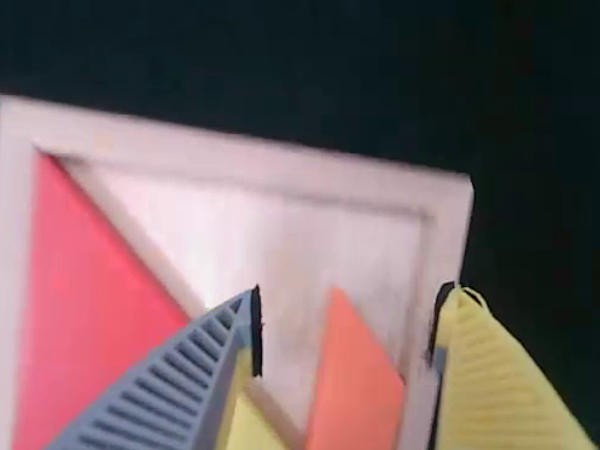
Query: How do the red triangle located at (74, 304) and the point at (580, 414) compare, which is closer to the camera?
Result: red triangle located at (74, 304)
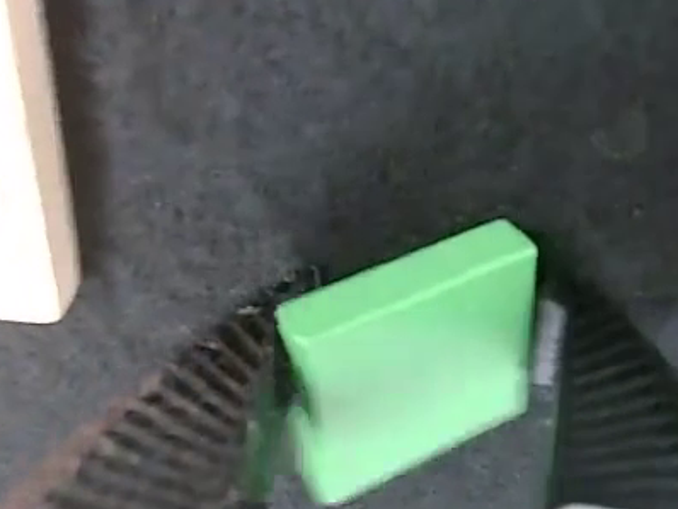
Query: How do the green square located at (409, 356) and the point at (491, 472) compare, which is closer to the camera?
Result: green square located at (409, 356)
